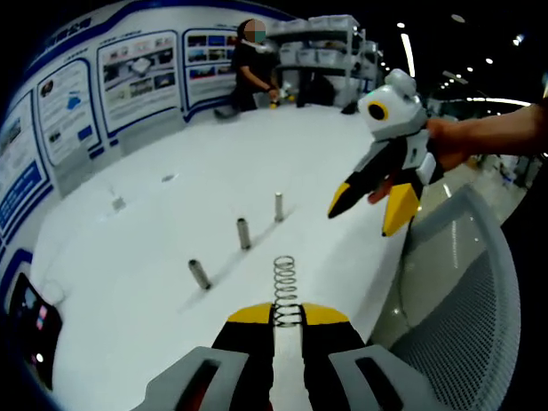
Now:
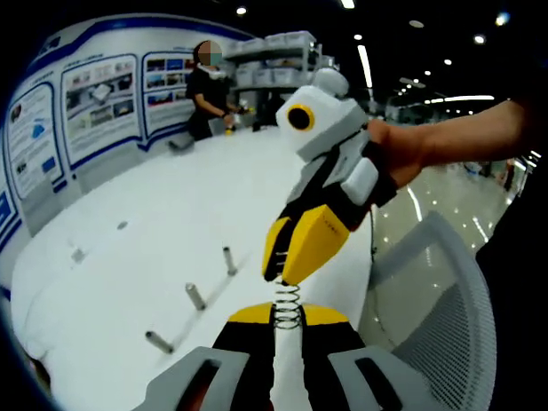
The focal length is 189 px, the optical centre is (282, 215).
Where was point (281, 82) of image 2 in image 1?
[326, 63]
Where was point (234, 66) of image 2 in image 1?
[276, 44]
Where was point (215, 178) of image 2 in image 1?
[262, 144]
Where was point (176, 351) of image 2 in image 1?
[213, 289]
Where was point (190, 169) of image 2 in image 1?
[236, 135]
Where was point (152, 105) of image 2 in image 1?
[194, 78]
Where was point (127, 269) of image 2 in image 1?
[171, 214]
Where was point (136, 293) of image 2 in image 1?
[179, 234]
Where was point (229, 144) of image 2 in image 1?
[275, 117]
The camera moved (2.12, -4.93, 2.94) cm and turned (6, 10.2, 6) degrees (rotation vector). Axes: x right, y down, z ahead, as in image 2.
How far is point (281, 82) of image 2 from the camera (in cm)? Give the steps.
Same point in image 1: (326, 63)
Lens distortion: too large to triangulate
Depth by eye ≈ 201.6 cm
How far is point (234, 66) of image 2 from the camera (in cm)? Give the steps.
Same point in image 1: (276, 44)
Lens distortion: too large to triangulate
Depth by eye ≈ 223.9 cm
